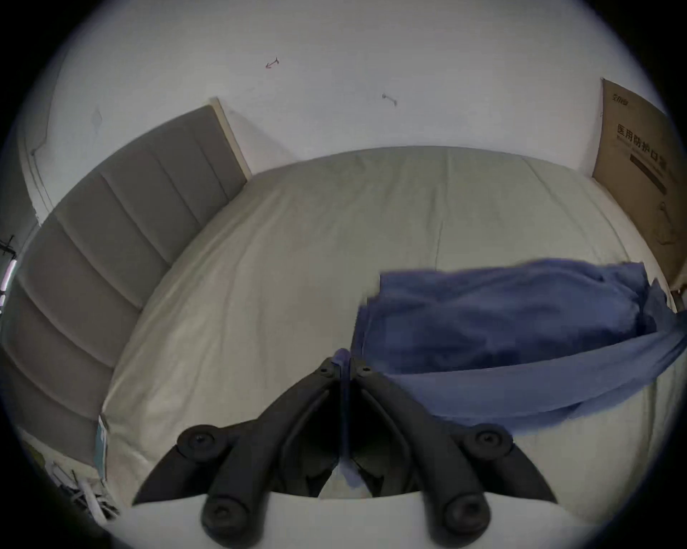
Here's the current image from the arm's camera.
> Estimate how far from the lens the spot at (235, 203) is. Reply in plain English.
The spot at (235, 203) appears at a camera distance of 0.556 m.
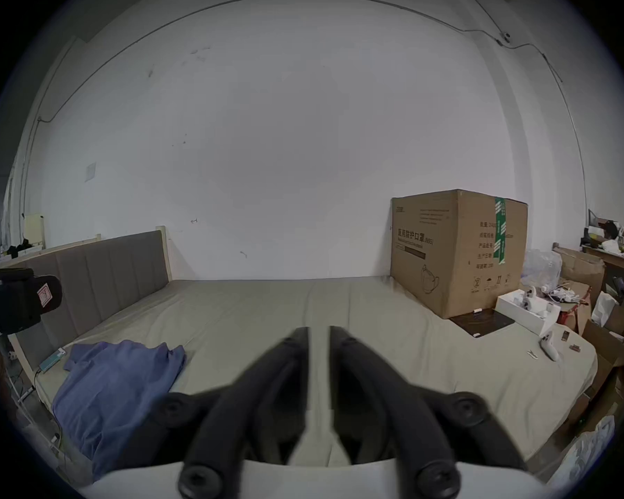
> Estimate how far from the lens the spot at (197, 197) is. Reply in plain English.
The spot at (197, 197) appears at a camera distance of 1.102 m.
